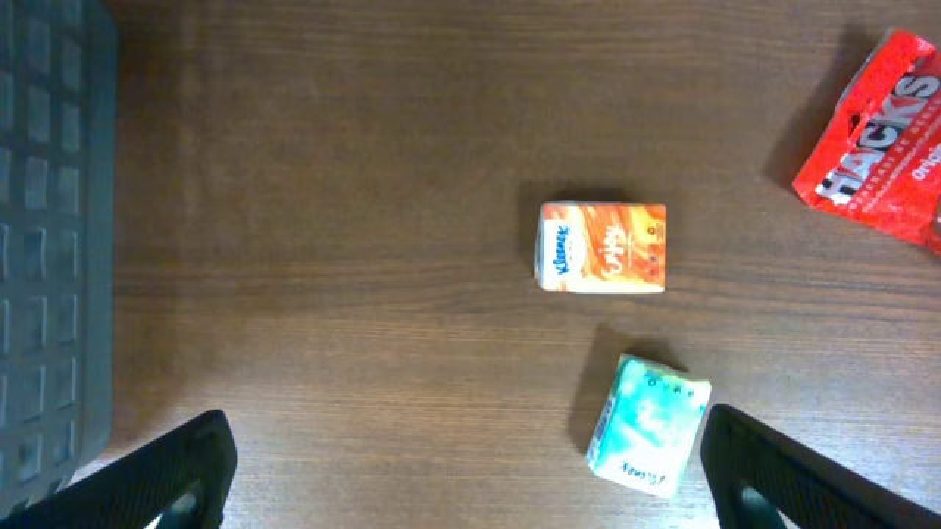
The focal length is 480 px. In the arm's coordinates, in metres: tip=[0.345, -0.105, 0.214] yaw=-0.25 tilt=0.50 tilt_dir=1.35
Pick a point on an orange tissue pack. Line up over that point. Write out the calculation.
Orange tissue pack: pixel (603, 237)
Going straight down, the gripper lands at: (475, 330)
Offset right in the image ≈ 0.078 m
Offset up in the image ≈ 0.059 m
Image right, in the arm's axes = (cos(yaw), sin(yaw)) = (cos(-0.25), sin(-0.25)) = (0.969, -0.247)
Image up, in the arm's axes = (-sin(yaw), cos(yaw)) = (0.247, 0.969)
Move = offset right × image right + offset up × image up = 0.078 × (0.969, -0.247) + 0.059 × (0.247, 0.969) = (0.090, 0.038) m
New position = tip + move = (0.345, -0.105) + (0.090, 0.038) = (0.435, -0.067) m
Length of the move = √(0.090² + 0.038²) = 0.098 m
Lined up before moving (within 0.02 m)? 0.098 ≥ 0.02, so no
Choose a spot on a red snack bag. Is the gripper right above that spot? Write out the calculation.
Red snack bag: pixel (868, 181)
Going straight down, the gripper lands at: (475, 330)
Offset right in the image ≈ 0.242 m
Offset up in the image ≈ 0.096 m
Image right, in the arm's axes = (cos(yaw), sin(yaw)) = (cos(-0.25), sin(-0.25)) = (0.969, -0.247)
Image up, in the arm's axes = (-sin(yaw), cos(yaw)) = (0.247, 0.969)
Move = offset right × image right + offset up × image up = 0.242 × (0.969, -0.247) + 0.096 × (0.247, 0.969) = (0.258, 0.033) m
New position = tip + move = (0.345, -0.105) + (0.258, 0.033) = (0.603, -0.072) m
Length of the move = √(0.258² + 0.033²) = 0.260 m
Lined up (within 0.02 m)? 0.260 ≥ 0.02, so no
